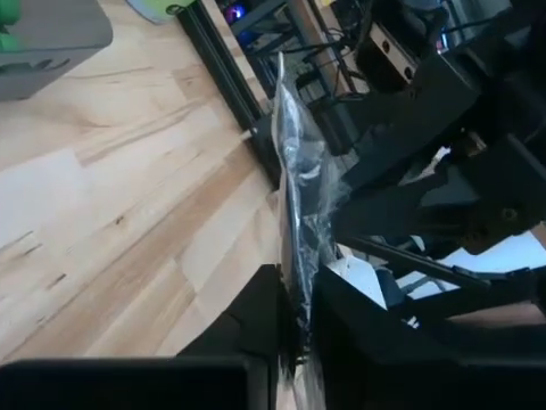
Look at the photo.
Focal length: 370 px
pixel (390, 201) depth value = 15 centimeters
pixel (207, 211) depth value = 43 centimeters
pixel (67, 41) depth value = 27 centimeters
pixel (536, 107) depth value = 14 centimeters
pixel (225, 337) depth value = 6 centimeters
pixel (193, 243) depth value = 39 centimeters
